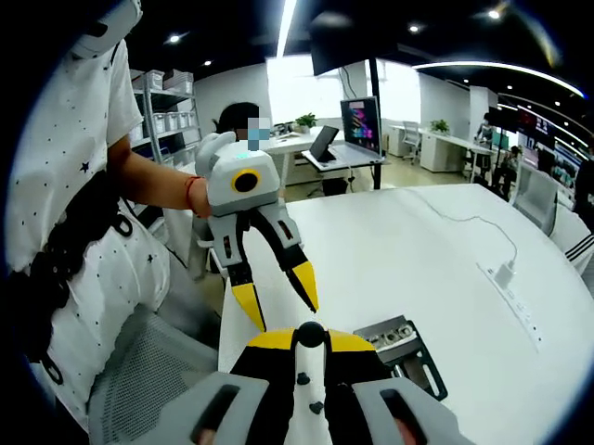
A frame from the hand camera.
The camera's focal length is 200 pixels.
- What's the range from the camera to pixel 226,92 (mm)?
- 3185 mm
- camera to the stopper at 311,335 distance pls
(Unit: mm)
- 114 mm
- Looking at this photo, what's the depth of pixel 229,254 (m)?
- 0.184 m
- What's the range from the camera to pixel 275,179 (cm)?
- 19.2 cm
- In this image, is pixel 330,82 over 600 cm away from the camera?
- no
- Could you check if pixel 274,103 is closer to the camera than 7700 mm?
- yes
